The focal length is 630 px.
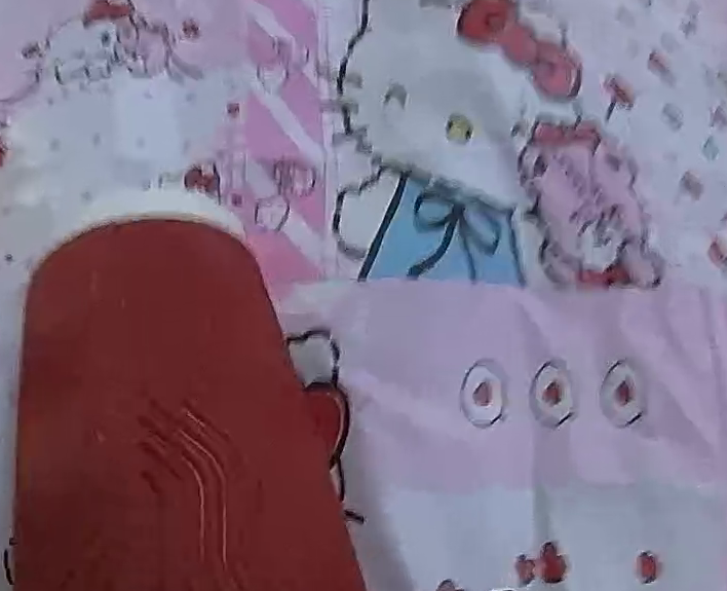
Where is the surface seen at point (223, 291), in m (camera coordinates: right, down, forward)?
(-0.030, -0.001, 0.133)

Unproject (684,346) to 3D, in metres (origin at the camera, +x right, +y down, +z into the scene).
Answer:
(0.104, 0.011, 0.185)

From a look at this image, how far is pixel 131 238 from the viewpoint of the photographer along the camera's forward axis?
0.133 meters

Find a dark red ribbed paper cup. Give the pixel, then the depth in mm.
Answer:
(184, 522), 98 mm

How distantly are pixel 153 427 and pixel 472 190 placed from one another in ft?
0.439

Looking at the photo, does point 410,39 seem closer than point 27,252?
No

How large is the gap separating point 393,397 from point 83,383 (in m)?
0.091

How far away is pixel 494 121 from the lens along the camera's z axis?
0.213 m

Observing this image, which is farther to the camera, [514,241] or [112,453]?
[514,241]

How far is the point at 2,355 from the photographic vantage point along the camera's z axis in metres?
0.171

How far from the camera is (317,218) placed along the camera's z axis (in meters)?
0.199

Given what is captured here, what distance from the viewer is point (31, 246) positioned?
185 mm

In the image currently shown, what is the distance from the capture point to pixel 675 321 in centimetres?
18.8

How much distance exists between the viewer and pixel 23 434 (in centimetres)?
12.0

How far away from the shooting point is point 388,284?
191mm

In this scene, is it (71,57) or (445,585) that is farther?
(71,57)

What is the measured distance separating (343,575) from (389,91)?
166 mm

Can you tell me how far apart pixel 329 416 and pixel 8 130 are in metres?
0.157

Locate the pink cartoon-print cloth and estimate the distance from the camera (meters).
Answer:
(712, 457), 0.171 meters
